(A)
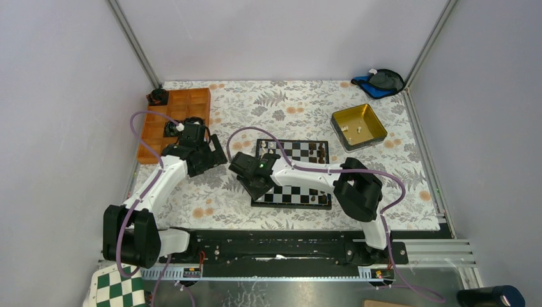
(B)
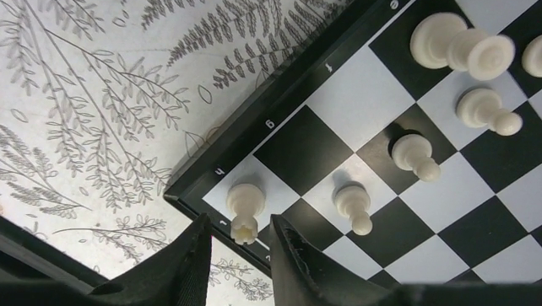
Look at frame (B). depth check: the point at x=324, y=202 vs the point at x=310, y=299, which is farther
the point at x=324, y=202

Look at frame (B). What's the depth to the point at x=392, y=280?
195 mm

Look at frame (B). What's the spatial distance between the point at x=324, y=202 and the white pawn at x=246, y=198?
37 mm

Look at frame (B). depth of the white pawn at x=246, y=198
162 mm

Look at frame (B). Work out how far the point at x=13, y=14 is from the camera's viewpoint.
147 mm

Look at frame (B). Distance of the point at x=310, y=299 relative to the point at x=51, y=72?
155 mm

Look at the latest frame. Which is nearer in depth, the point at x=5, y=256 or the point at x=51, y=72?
the point at x=51, y=72

